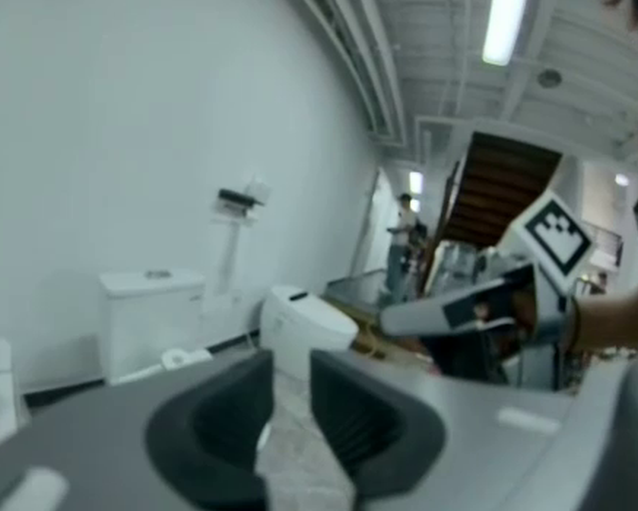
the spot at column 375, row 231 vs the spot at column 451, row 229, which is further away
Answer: the spot at column 375, row 231
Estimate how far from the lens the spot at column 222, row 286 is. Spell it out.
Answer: one hundred twenty-nine centimetres
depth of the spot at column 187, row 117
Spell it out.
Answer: seventy-six centimetres
